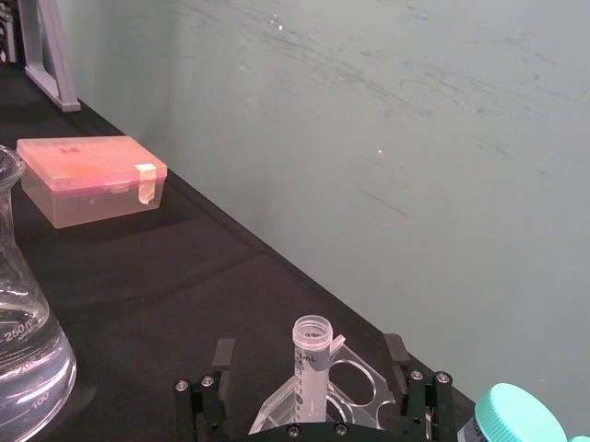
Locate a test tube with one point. (310,354)
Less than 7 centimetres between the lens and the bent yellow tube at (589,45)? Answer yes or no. Bent yellow tube not visible.
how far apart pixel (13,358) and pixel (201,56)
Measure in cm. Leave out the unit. 85
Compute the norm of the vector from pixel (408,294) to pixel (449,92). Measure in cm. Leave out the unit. 38
